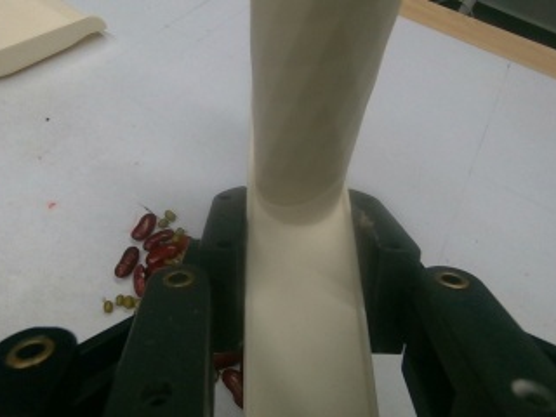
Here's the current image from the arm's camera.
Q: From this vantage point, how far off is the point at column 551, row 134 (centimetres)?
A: Depth: 27.5 centimetres.
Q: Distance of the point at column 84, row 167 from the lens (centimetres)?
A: The point at column 84, row 167 sits about 19.9 centimetres away.
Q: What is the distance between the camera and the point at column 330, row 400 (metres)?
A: About 0.070 metres from the camera.
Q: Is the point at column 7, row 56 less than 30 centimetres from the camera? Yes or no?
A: Yes
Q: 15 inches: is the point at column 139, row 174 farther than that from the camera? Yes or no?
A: No
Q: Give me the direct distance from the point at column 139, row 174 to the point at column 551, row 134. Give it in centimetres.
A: I'd say 28.1 centimetres.
